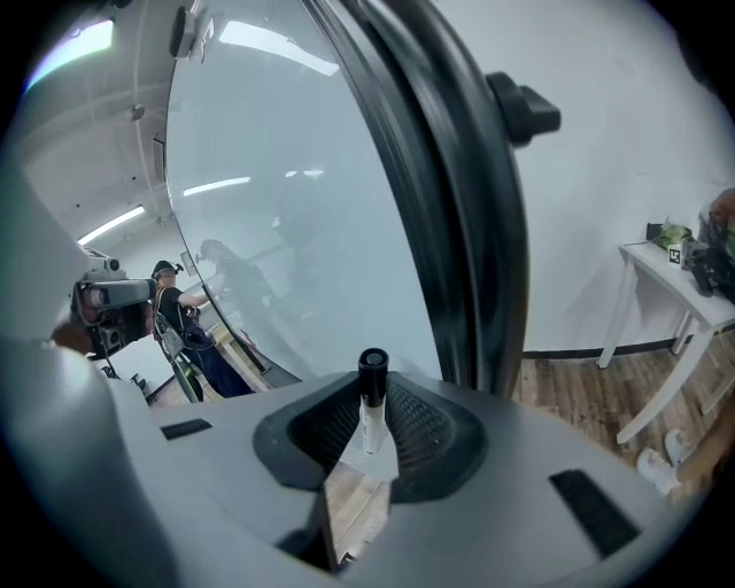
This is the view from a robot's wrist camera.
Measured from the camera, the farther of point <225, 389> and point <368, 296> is point <225, 389>.
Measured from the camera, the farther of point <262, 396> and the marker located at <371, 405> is the marker located at <371, 405>.
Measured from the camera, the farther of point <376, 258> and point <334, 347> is point <334, 347>.
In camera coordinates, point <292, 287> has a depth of 14.5 cm.
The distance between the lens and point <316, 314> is 14.5 cm.
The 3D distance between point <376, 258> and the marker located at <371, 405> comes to 9.5 cm.
